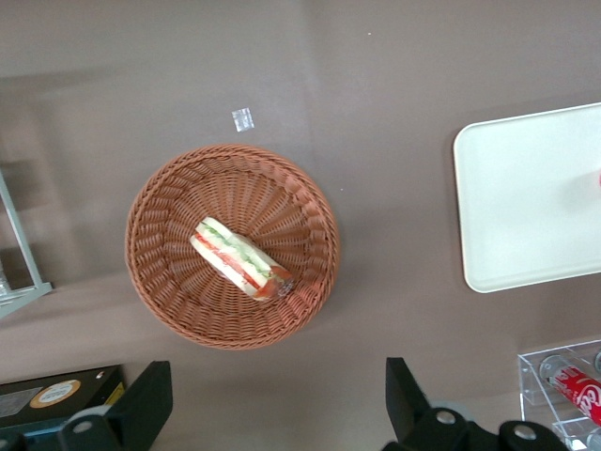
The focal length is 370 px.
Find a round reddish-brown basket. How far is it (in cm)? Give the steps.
Position in the image: (161, 300)
Opposite edges: (125, 247), (338, 247)
Size in the image = 338 - 125 = 213 px
Actual size ≈ 29.4 cm
Depth = focal length * actual size / size in the image = 370 * 29.4 / 213 = 51.1 cm
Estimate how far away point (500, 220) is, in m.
0.564
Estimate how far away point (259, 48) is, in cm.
51.2
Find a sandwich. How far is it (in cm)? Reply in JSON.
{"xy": [241, 258], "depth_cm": 46.6}
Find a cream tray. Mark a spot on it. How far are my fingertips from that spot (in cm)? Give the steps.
Where the fingertips would meet: at (276, 347), depth ≈ 16.3 cm
Cream tray: at (527, 208), depth ≈ 56.2 cm
Ahead = object depth - fingertip depth = 56.2 - 16.3 = 39.9 cm
Right of the fingertips ≈ 36.0 cm
Down from the fingertips ≈ -8.8 cm
Straight-line distance = sqrt(ahead^2 + right^2 + down^2) = sqrt(39.9^2 + 36.0^2 + (-8.8)^2) = 54.5 cm
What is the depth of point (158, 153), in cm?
53.3
